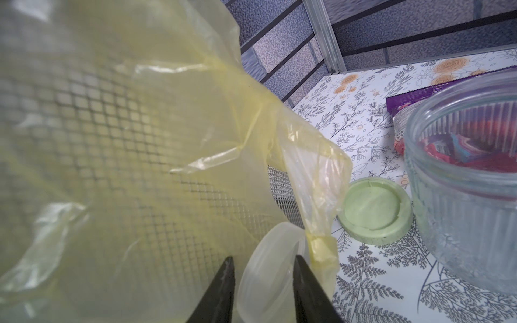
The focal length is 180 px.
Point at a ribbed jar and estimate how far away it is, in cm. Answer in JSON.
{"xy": [464, 200], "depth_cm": 9.3}
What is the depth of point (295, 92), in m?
0.59
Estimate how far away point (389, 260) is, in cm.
18.6
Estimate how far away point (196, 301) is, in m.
0.10
